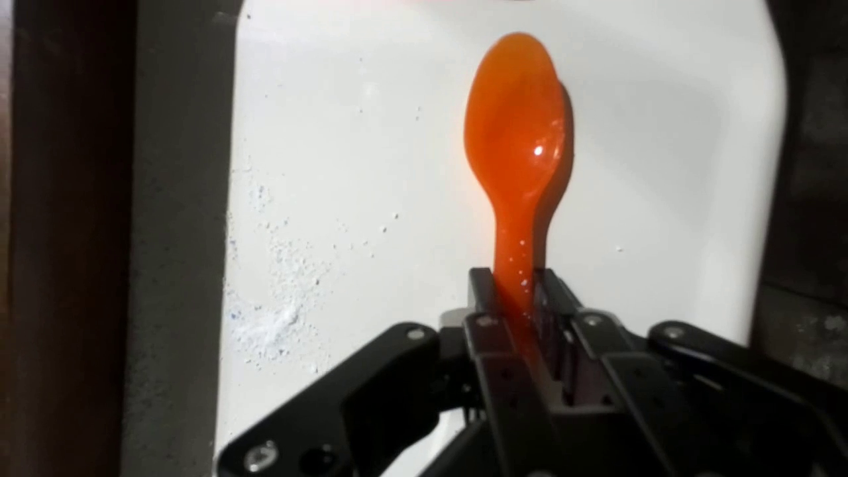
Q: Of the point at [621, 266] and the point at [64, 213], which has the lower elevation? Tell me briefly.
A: It's the point at [621, 266].
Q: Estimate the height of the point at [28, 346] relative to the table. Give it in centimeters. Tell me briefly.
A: It's 4.5cm up.
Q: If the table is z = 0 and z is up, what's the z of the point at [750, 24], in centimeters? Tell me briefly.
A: It's 0.0cm up.
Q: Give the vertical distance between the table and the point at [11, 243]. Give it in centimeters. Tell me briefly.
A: It's 5.1cm up.
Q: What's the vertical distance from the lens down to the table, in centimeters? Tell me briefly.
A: The camera is at 17.5cm.
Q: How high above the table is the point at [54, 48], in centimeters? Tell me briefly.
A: Its height is 3.9cm.
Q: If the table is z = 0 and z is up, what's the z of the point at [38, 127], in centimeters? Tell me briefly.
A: Its height is 4.4cm.
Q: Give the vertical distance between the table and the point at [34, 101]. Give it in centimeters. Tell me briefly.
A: It's 4.6cm up.
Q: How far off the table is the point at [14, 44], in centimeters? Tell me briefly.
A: It's 5.2cm up.
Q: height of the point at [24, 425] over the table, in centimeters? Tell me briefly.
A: It's 4.5cm up.
